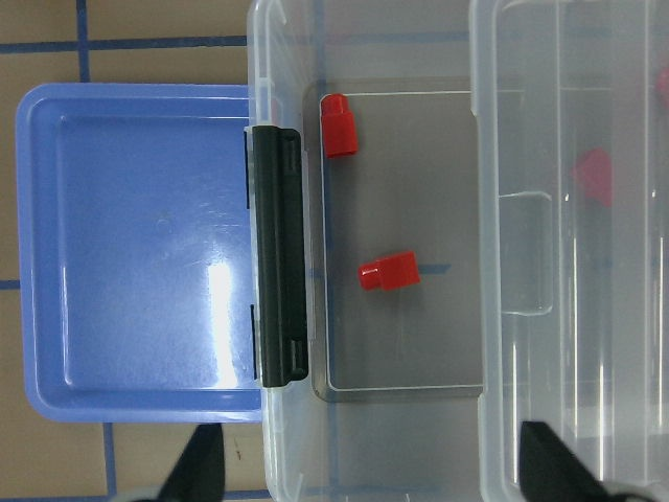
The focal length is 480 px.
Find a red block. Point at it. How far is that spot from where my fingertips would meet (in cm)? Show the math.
Where the fingertips would meet: at (374, 426), depth ≈ 16.0 cm
Red block: at (389, 270), depth ≈ 46.9 cm
Forward = object depth - fingertip depth = 46.9 - 16.0 = 30.9 cm
Right of the fingertips ≈ 3.7 cm
Down from the fingertips ≈ -3.9 cm
Straight-line distance = √(forward² + right² + down²) = √(30.9² + 3.7² + (-3.9)²) = 31.4 cm
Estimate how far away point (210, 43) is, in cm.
48.8
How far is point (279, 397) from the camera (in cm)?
33.6
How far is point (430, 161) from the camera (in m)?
0.497
